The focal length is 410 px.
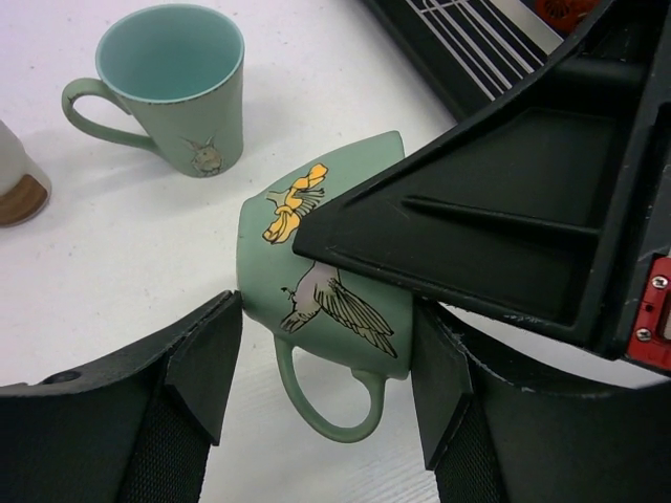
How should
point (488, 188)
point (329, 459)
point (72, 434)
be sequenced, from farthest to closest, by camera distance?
1. point (329, 459)
2. point (488, 188)
3. point (72, 434)

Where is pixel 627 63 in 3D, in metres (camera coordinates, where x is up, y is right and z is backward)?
(0.041, 0.062, -0.088)

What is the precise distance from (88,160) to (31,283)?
0.12m

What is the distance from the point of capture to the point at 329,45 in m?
0.47

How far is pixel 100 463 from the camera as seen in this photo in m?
0.07

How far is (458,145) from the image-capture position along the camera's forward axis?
0.349 ft

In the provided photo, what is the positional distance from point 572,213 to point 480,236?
0.068ft

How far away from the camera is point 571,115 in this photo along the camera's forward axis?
0.10 m

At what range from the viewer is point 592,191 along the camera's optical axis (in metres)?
0.09

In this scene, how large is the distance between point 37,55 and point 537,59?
52.1 cm

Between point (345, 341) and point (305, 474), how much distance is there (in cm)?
18.5

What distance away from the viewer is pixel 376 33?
479mm

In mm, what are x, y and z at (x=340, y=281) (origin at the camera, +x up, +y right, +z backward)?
(-8, -1, -128)

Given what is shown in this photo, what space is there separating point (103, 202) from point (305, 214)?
29.9cm

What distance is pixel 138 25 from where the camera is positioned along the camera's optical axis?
312 mm

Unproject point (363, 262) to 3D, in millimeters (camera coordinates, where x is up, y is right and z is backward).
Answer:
(-2, 6, -113)

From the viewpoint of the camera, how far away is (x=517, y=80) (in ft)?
1.25

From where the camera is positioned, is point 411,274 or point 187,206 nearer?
point 411,274

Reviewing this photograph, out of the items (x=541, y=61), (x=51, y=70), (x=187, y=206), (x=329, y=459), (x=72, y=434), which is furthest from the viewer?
(x=51, y=70)

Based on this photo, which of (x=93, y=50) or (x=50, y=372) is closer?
(x=50, y=372)

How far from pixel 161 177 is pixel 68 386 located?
0.34 metres

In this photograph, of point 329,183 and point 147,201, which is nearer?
point 329,183

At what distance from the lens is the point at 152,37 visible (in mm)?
322
